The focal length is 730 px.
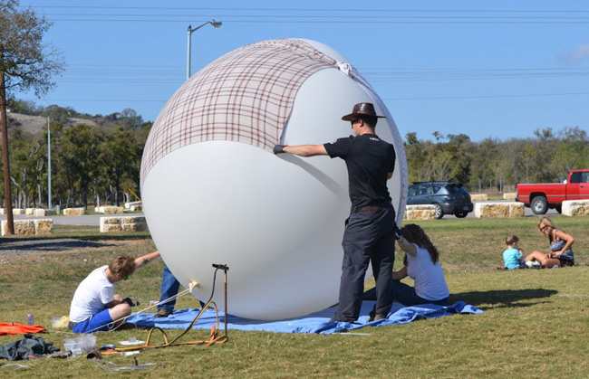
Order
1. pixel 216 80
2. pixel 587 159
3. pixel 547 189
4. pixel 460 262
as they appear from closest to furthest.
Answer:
1. pixel 216 80
2. pixel 460 262
3. pixel 547 189
4. pixel 587 159

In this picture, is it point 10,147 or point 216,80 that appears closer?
point 216,80

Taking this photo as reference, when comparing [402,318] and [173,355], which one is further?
[402,318]

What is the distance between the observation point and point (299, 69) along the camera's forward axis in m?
7.43

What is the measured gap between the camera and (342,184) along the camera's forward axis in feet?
23.5

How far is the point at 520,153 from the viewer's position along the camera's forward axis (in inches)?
3073

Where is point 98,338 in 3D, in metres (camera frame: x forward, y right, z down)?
(7.39, -1.98, 1.51)

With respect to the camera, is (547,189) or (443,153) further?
(443,153)

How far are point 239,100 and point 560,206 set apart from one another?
88.7 ft

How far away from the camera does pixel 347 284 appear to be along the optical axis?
712cm

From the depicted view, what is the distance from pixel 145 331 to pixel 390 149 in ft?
10.5

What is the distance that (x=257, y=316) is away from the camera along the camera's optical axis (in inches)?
304

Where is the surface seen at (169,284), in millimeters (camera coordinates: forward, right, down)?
(8680, -1479, 1130)

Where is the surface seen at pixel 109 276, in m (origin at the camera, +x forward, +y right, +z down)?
(7.94, -2.01, 0.94)

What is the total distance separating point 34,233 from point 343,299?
22.7 meters

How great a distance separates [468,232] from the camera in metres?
20.7

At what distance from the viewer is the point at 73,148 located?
68.9 meters

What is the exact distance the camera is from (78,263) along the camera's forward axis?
16359mm

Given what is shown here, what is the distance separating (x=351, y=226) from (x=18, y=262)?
1167 cm

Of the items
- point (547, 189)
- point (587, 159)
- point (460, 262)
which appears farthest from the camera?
point (587, 159)

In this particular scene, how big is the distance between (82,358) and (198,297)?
1782 mm

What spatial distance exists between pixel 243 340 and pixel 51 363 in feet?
5.70

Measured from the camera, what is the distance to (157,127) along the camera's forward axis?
769cm
